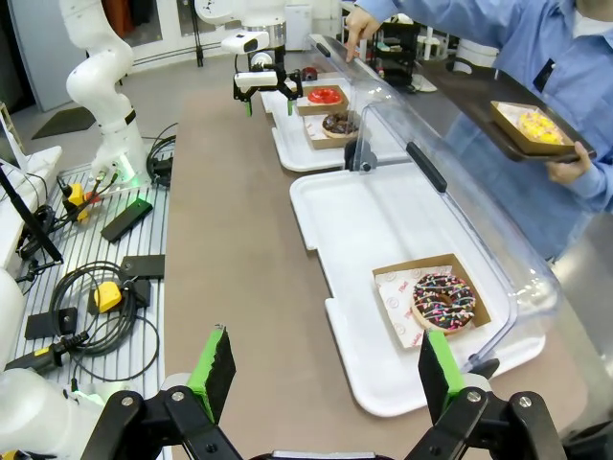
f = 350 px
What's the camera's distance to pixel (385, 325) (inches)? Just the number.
18.5
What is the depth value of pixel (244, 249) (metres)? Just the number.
0.577
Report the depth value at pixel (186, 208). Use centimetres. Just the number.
65.1
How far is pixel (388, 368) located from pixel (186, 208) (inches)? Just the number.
18.5
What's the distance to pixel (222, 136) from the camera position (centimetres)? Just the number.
83.1
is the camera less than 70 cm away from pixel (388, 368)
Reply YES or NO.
YES
